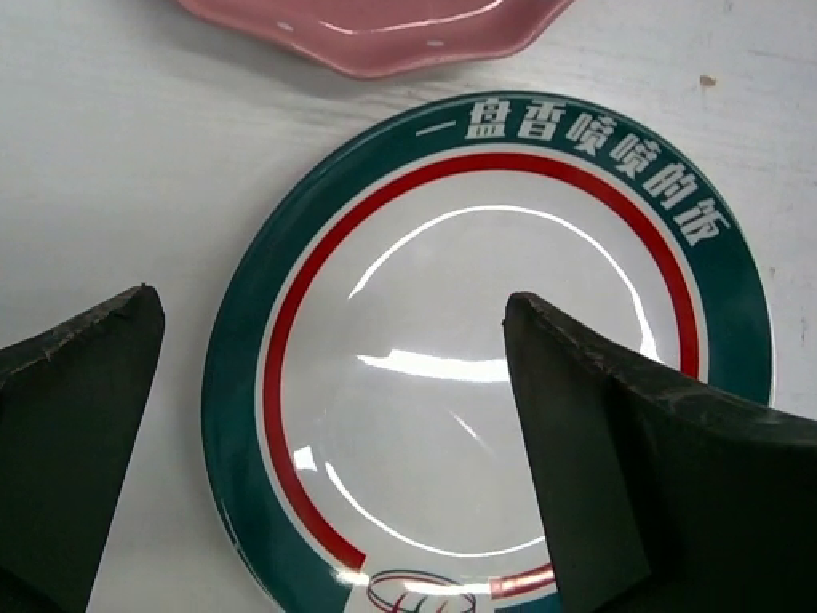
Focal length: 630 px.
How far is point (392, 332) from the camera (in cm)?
21.1
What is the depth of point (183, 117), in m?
0.201
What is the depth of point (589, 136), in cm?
20.8
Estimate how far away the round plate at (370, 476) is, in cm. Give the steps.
Physical size: about 19.1 cm
Edges: (251, 570), (675, 152)
Size in the image = sqrt((675 - 251)^2 + (570 - 152)^2) = 595 px
Distance from the camera = focal length * physical size / size in the image = 630 * 19.1 / 595 = 20.2 cm
